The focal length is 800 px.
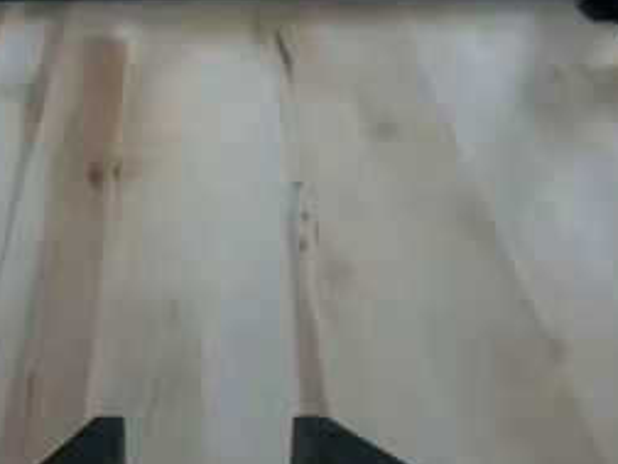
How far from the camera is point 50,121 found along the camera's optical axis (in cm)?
43.1

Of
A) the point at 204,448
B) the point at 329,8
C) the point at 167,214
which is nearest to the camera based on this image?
the point at 204,448

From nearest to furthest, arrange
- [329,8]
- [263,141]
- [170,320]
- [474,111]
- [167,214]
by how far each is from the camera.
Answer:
[170,320], [167,214], [263,141], [474,111], [329,8]

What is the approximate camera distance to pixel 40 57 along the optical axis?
1.604ft

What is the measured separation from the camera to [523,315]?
342 millimetres

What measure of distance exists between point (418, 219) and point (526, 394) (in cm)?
10.8

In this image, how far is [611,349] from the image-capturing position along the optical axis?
332 mm

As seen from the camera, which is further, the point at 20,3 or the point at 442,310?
the point at 20,3

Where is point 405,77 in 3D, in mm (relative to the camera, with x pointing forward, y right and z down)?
(502, 54, -90)

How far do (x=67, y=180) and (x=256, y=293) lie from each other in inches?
4.81

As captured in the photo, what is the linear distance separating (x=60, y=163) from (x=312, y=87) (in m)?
0.16

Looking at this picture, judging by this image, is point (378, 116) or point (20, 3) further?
point (20, 3)

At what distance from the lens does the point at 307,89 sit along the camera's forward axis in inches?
18.91

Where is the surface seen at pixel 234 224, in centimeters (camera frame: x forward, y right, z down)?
(37.2, -3.6, -0.3)

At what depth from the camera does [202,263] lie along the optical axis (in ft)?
1.14

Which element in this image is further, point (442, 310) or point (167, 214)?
point (167, 214)

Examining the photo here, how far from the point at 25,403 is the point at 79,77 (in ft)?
0.83

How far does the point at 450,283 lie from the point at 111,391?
0.15 metres

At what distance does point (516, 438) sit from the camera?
0.29 meters

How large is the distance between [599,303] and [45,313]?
228 millimetres

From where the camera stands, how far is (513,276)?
1.188ft

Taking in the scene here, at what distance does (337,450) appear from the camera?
0.09m

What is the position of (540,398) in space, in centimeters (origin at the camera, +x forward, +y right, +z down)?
(30.7, 8.3, 6.2)
